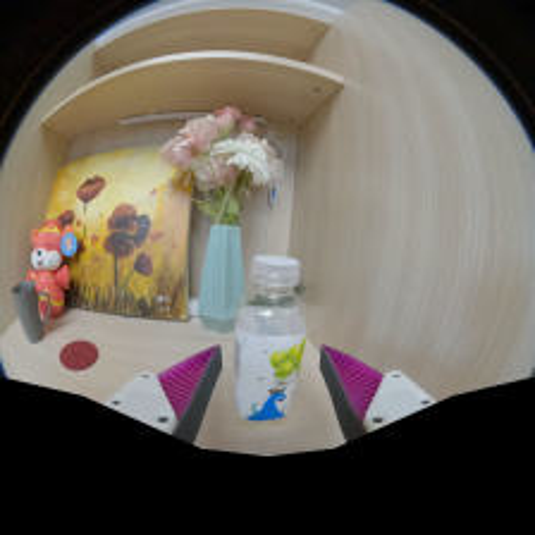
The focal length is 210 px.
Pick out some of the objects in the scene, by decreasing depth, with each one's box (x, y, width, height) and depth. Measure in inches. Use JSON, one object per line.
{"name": "yellow flower painting", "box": [45, 146, 148, 174], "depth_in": 14.6}
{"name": "light blue vase", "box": [198, 225, 46, 107], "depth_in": 13.9}
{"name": "pink and white flowers", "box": [160, 107, 124, 118], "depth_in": 12.3}
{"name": "clear plastic bottle", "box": [234, 256, 72, 167], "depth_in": 6.2}

